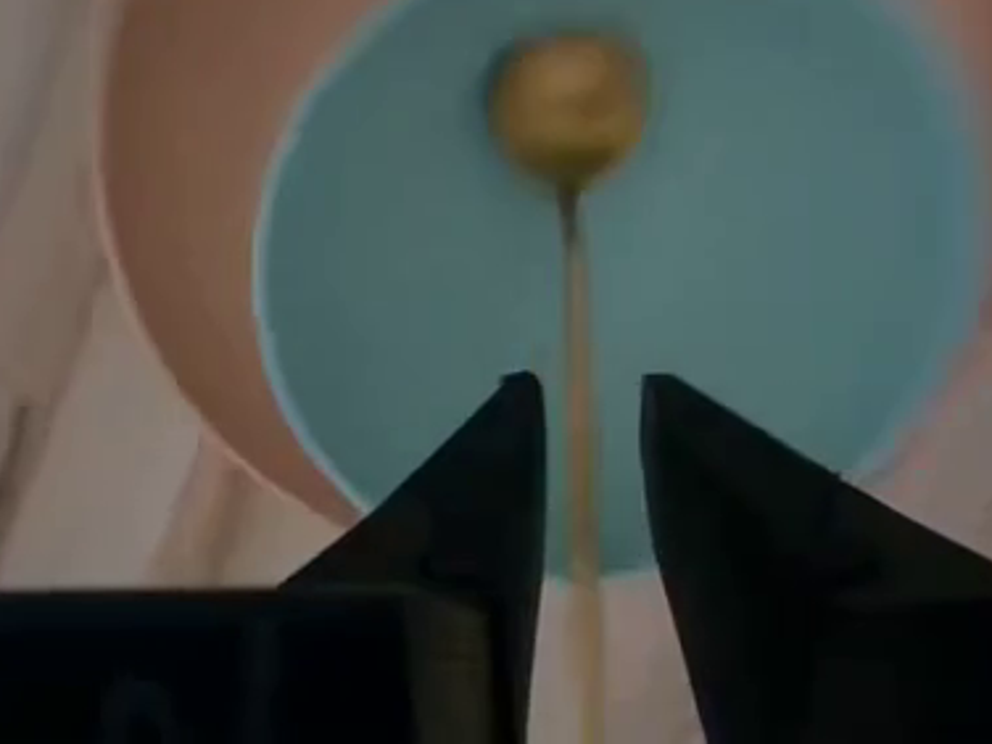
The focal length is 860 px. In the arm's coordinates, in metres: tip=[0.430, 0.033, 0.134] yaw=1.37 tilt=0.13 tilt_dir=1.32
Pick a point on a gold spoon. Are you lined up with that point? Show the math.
Gold spoon: pixel (568, 93)
Going straight down, the gripper lands at: (504, 197)
Offset right in the picture ≈ 0.014 m
Offset up in the picture ≈ 0.028 m
Picture right, in the arm's axes = (cos(yaw), sin(yaw)) = (cos(1.37), sin(1.37)) = (0.199, 0.980)
Picture up, in the arm's axes = (-sin(yaw), cos(yaw)) = (-0.980, 0.199)
Move = offset right · picture right + offset up · picture up = 0.014 · (0.199, 0.980) + 0.028 · (-0.980, 0.199) = (-0.025, 0.019) m
Target = tip + move = (0.430, 0.033) + (-0.025, 0.019) = (0.405, 0.052) m
Distance to move = √((-0.025)² + 0.019²) = 0.031 m
Lined up (within 0.02 m)? 0.031 ≥ 0.02, so no
